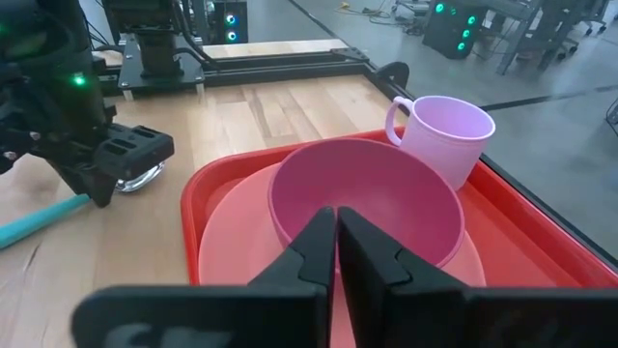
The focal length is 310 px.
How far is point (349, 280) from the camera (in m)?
0.09
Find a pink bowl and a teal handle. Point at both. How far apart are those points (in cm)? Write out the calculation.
Pink bowl: at (352, 173), depth: about 30.4 cm
Teal handle: at (22, 227), depth: about 27.9 cm
Offset across the image: about 30.5 cm
Depth offset = 30.4 - 27.9 = 2.5 cm
Total distance = sqrt(offset across the image^2 + depth offset^2) = sqrt(30.5^2 + 2.5^2) = 30.6 cm
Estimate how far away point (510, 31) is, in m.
3.02
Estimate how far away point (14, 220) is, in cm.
30.0
